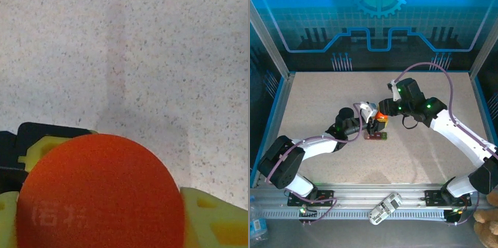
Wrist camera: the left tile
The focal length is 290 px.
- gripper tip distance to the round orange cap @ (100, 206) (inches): 0.9
